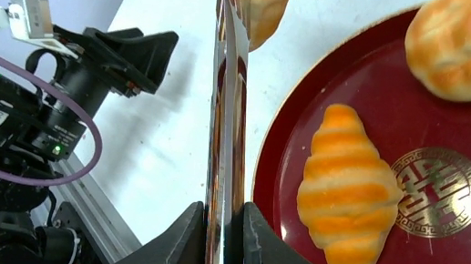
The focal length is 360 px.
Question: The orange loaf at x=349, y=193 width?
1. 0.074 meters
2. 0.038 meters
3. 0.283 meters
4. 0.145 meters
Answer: 1

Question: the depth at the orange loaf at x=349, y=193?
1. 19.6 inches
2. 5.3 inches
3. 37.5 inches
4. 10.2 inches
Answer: 4

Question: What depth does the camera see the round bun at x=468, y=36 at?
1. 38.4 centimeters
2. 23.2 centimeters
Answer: 2

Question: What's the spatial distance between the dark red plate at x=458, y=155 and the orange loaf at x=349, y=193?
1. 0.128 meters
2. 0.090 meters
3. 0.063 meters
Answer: 2

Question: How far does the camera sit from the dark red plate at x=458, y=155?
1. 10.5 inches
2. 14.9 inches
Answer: 1

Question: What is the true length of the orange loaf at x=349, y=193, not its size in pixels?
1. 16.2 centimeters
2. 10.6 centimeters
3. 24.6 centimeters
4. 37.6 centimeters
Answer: 2

